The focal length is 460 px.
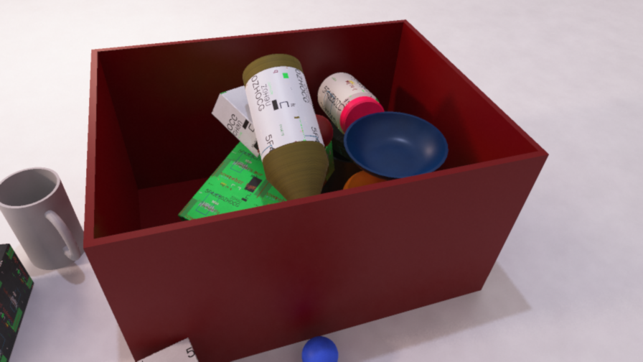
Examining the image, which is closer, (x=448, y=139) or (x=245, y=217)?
(x=245, y=217)

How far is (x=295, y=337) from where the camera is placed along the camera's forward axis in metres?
0.51

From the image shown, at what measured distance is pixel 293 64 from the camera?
45.7 cm

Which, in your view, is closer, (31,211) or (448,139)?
(31,211)

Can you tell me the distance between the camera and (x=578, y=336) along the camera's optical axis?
0.54m

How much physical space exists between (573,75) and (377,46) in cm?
59.3

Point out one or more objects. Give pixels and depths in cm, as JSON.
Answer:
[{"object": "mug", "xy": [41, 217], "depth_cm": 51.5}, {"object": "jar", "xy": [346, 100], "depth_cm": 56.9}, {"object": "bowl", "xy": [395, 145], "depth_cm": 56.5}, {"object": "bottle", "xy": [285, 126], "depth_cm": 42.5}]

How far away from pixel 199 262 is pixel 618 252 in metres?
0.57

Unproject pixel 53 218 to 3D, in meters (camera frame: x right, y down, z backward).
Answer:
(-0.292, 0.041, -0.507)

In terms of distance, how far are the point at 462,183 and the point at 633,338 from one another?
12.76 inches

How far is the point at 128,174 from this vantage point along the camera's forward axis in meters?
0.60

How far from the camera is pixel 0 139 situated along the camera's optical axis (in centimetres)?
74.3

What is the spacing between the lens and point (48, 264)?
562 mm

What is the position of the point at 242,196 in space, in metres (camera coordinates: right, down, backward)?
(-0.086, 0.017, -0.502)

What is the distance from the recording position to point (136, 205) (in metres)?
0.62

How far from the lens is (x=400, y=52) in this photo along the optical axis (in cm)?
65.5

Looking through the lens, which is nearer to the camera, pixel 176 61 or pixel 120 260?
pixel 120 260

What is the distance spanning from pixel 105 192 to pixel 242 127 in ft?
0.49
